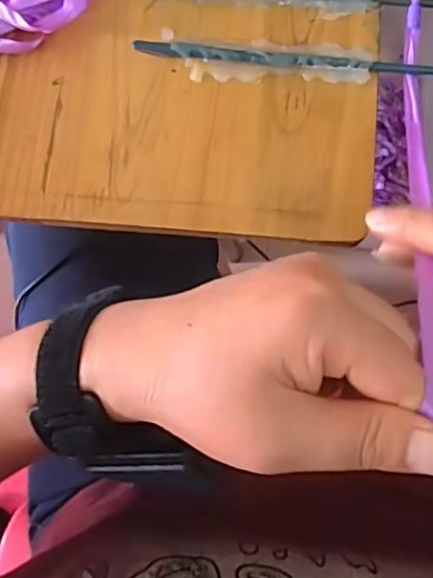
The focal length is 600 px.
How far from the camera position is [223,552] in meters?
0.282

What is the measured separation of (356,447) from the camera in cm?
20.7

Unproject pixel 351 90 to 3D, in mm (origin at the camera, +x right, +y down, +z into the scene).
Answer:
(86, -127, 363)

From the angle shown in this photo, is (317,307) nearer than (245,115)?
Yes

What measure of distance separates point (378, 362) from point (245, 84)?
0.224 meters

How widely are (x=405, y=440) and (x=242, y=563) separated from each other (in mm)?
107

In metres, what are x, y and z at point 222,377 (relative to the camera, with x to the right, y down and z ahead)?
(0.003, 0.029, 0.215)

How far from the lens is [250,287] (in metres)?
0.228

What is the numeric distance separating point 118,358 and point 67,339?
26 mm

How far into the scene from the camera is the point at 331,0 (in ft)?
1.201

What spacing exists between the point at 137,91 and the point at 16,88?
0.262 feet

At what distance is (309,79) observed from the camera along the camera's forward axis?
0.366m

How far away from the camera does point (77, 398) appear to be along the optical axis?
246 mm

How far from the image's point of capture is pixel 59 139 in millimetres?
381

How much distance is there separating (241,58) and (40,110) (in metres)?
0.134

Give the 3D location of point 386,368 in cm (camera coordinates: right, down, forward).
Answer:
(6.0, 2.7, 21.3)

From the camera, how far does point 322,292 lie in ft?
0.682

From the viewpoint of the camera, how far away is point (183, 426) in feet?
0.738

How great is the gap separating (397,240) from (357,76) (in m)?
0.152
